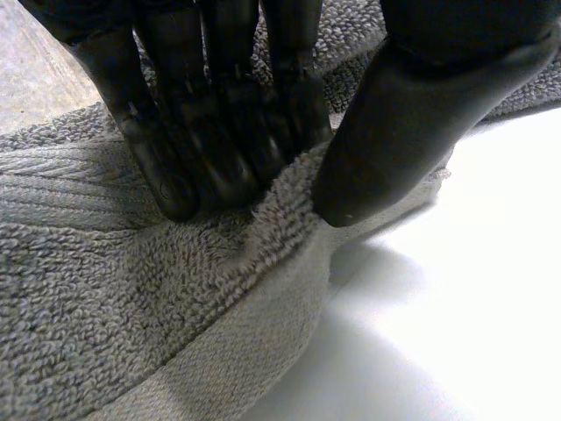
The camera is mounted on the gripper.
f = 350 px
Tell me the distance from the viewpoint to the spot at (25, 37).
46.2 centimetres

Give me the range from the camera to the spot at (9, 121).
46.8 centimetres

please estimate depth for the spot at (3, 99)
46.0 centimetres

Estimate how far from the lens the spot at (16, 22) is.
45.3 centimetres

How far apart are the spot at (16, 22) and the spot at (25, 37) in real space, point to point?
1.8 centimetres

